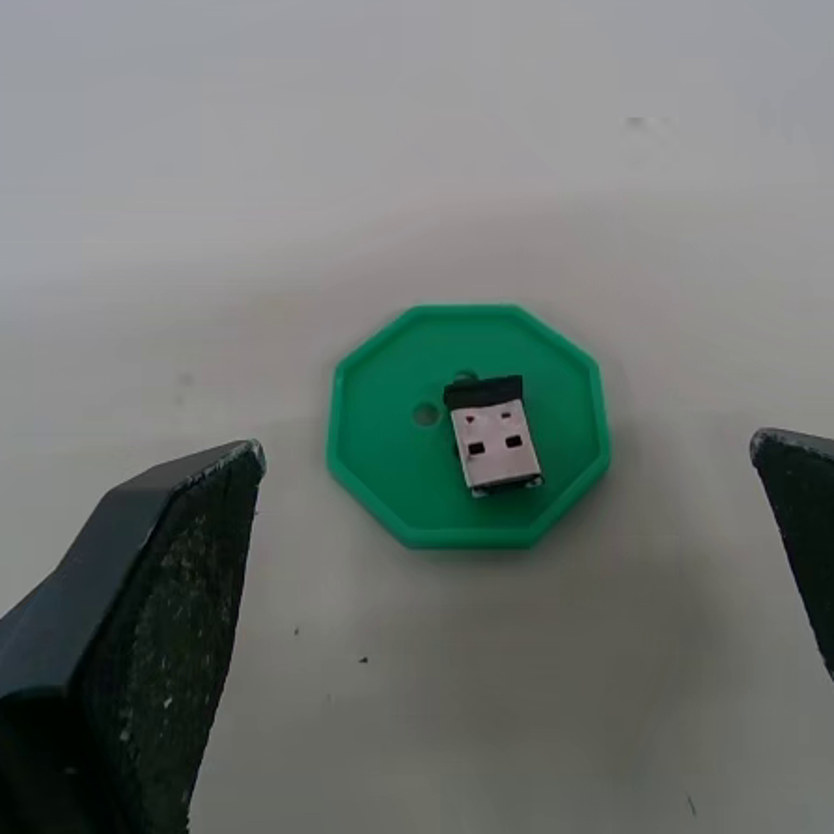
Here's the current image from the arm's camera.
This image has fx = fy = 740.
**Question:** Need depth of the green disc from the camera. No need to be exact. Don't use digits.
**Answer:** one hundred twenty-one millimetres

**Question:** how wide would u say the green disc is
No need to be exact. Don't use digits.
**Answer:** forty-six millimetres

